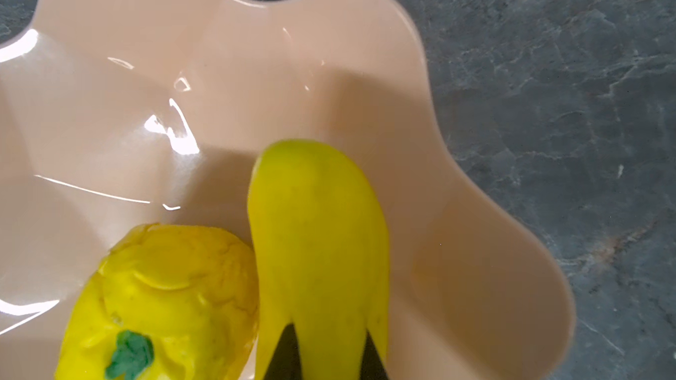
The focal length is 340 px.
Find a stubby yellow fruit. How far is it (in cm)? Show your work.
Location: (162, 325)
Endpoints: (76, 304), (244, 364)
Apparent size = sqrt((244 - 76)^2 + (364 - 304)^2) = 178 px
True size ≈ 5.6 cm
Distance = focal length * true size / apparent size = 340 * 5.6 / 178 = 10.7 cm
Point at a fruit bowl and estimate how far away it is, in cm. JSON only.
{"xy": [79, 132], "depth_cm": 14.0}
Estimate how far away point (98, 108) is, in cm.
13.8
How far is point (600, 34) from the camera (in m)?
0.17
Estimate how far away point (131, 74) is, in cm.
13.5
